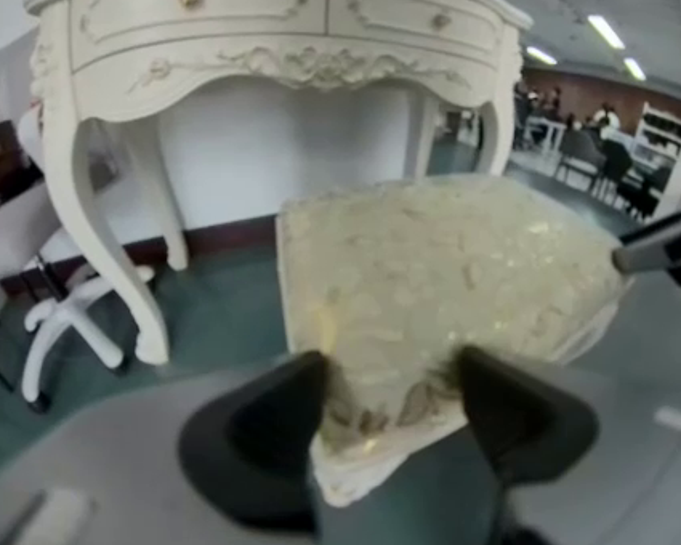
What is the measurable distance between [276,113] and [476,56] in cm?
59.1

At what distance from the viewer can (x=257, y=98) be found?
2.020ft

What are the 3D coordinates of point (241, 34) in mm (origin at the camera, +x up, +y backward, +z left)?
(320, -239, 158)

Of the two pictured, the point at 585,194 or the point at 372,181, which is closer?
the point at 372,181

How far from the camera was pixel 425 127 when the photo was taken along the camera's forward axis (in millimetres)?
727

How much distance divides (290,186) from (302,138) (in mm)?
176

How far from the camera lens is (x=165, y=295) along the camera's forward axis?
0.712 m

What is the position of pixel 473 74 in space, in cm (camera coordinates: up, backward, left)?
(39.2, -33.2, -25.1)

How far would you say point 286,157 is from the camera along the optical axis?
764mm

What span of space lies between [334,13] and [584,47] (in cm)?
658.1

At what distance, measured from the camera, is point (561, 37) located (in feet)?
6.891

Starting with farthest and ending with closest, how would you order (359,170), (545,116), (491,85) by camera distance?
1. (545,116)
2. (359,170)
3. (491,85)

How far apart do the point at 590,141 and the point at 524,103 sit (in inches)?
159.52

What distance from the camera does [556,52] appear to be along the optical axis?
8.767 feet

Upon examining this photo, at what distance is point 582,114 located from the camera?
3.196 meters

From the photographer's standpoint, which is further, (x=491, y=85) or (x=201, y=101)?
(x=201, y=101)

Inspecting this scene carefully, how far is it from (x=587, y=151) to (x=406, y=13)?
2366 mm

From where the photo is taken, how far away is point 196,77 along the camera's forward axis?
0.257 metres

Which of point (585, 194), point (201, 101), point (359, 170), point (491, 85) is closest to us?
point (491, 85)

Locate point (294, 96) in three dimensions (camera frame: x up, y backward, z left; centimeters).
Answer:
(53.5, -64.0, 16.6)

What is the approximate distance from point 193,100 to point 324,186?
52.1 cm

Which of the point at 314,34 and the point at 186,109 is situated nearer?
the point at 314,34

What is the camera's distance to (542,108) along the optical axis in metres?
3.780
